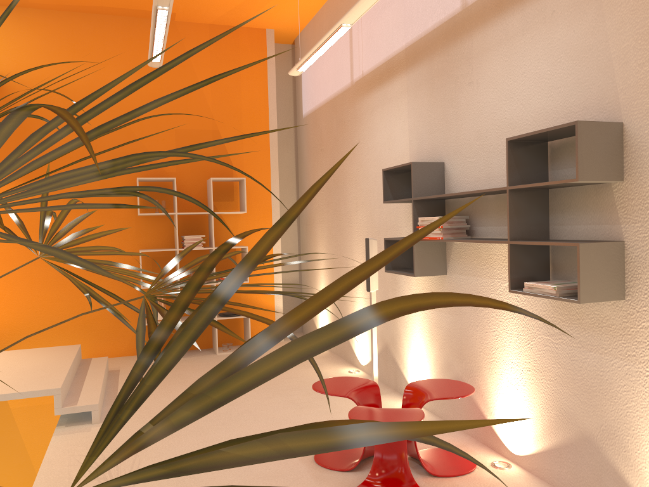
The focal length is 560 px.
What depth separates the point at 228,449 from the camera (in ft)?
2.13

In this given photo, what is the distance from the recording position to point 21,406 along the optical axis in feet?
20.0

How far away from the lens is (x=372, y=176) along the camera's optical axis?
510cm

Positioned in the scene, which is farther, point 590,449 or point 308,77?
point 308,77

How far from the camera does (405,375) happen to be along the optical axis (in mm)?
4608

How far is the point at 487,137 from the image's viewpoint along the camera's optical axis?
3440 mm

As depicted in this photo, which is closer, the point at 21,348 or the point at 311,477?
the point at 311,477

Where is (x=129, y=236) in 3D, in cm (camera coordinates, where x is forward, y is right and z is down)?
(641, -222, -8)

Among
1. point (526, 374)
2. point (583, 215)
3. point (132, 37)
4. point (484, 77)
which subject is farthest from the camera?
point (132, 37)

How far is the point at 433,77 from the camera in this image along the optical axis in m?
4.01

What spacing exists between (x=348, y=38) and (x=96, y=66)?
9.41 feet

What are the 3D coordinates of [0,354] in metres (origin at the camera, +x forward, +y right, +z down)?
(5.32, -3.07, 1.05)

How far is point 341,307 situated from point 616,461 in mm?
3599

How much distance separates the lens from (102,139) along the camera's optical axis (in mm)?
6297

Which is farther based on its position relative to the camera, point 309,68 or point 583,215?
point 309,68

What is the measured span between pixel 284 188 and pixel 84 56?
2817 mm

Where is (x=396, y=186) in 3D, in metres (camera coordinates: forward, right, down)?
(4.33, 0.55, -0.44)

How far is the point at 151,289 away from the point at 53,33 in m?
5.75

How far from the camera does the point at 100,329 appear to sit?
6330mm

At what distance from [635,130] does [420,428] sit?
231cm

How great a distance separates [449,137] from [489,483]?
2.18 metres

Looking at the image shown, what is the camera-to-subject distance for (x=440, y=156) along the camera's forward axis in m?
3.96

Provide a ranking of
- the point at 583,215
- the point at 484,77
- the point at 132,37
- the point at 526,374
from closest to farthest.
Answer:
the point at 583,215 < the point at 526,374 < the point at 484,77 < the point at 132,37
